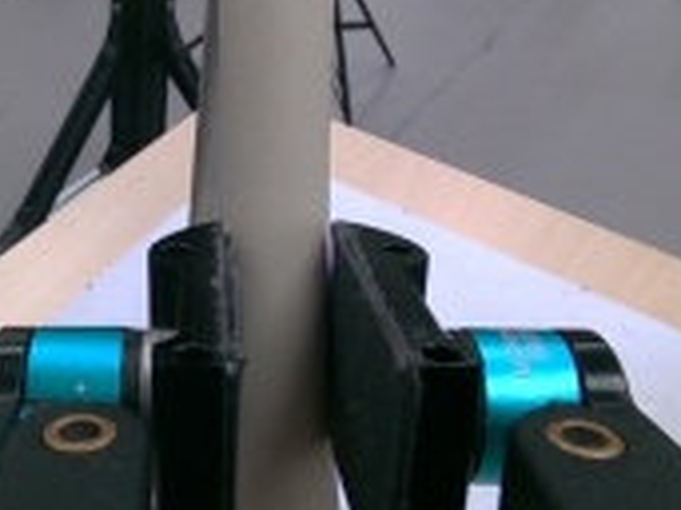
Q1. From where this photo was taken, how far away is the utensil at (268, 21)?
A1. 10.0 centimetres

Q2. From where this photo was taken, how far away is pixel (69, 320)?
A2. 49.0 centimetres

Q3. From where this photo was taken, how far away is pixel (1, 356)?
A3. 7.8 centimetres

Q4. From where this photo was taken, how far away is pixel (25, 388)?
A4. 7.7 centimetres

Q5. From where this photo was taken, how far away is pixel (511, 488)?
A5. 7.4 centimetres

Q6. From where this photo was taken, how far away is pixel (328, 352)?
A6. 10.4 centimetres

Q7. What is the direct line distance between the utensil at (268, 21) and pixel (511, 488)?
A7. 5.7 centimetres

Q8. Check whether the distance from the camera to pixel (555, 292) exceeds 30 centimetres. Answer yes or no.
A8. Yes

